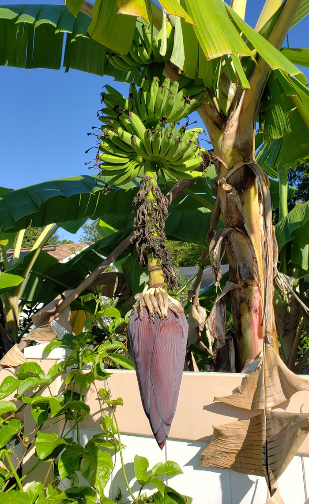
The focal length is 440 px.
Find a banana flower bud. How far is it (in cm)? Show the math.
Position in the image: (158, 362)
Edges: (158, 303), (161, 448)
Span in pixels = sqrt((161 - 158)^2 + (448 - 303)^2) = 145 px
Real span: about 29.1 cm
Distance from the camera = focal length * real span / span in pixels = 440 * 29.1 / 145 = 88.3 cm
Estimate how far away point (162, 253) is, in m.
0.92
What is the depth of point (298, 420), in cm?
114.0
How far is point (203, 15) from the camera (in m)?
1.12
